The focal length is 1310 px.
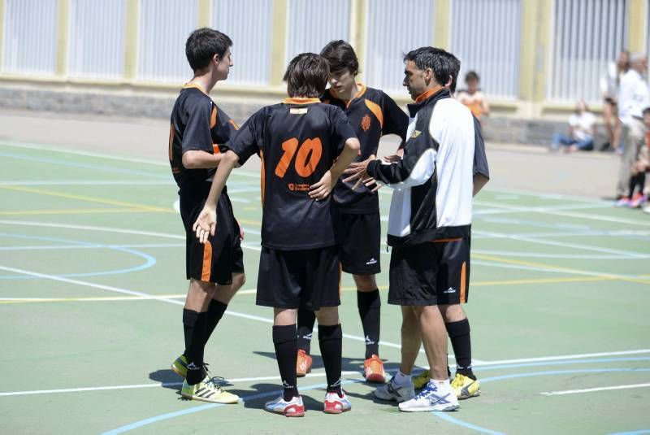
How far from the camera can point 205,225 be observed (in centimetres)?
720

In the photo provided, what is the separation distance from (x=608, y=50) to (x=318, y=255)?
23825 millimetres

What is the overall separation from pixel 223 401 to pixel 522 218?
1064 cm

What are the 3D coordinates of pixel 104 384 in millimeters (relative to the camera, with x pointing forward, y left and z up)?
(7641, 1289, -978)

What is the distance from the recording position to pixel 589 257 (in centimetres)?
1409

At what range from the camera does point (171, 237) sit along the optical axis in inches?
559

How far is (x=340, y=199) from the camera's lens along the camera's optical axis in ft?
27.7

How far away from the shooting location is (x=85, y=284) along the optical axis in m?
11.0

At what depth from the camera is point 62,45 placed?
131 feet

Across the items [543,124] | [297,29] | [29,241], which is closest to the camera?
[29,241]

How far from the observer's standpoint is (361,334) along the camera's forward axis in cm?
951

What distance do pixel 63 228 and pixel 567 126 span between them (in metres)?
17.2

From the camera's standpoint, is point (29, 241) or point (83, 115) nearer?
point (29, 241)

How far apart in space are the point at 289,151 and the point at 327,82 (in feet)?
1.72

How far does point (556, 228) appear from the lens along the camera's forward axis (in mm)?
16531

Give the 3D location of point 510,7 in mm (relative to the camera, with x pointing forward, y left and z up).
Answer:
(31156, -4423, 4994)

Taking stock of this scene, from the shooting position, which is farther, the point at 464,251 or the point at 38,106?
the point at 38,106

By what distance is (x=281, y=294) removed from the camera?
23.7ft

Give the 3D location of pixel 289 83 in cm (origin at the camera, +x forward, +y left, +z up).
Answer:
(729, 20, 75)

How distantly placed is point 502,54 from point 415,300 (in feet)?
81.2

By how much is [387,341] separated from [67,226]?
627 cm

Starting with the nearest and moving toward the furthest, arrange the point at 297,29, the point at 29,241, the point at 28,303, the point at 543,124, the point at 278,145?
1. the point at 278,145
2. the point at 28,303
3. the point at 29,241
4. the point at 543,124
5. the point at 297,29

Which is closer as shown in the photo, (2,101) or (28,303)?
(28,303)
